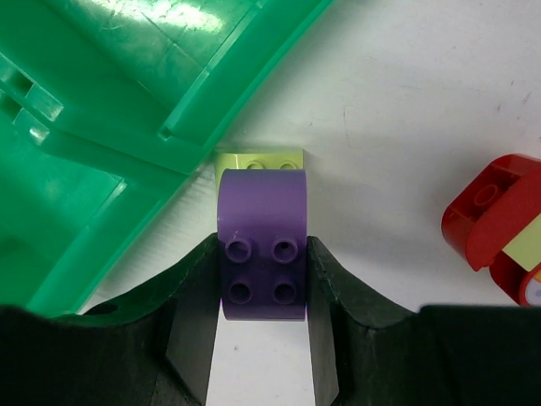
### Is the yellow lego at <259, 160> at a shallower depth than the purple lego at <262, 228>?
No.

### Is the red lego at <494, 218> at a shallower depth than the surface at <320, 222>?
Yes.

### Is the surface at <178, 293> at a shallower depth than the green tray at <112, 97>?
Yes.

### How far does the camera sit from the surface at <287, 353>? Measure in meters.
0.240 meters.

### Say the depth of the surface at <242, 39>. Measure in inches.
5.7 inches.

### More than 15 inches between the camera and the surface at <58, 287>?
No.

